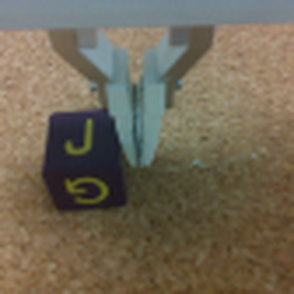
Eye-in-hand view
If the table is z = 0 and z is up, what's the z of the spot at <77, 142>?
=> It's 1.3 in up.
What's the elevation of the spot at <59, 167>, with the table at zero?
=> It's 1.3 in up.
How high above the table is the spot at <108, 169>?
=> Its height is 1.2 in.
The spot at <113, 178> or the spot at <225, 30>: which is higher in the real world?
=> It's the spot at <113, 178>.
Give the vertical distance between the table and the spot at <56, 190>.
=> Its height is 0.8 in.
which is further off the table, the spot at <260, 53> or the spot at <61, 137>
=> The spot at <61, 137> is higher.
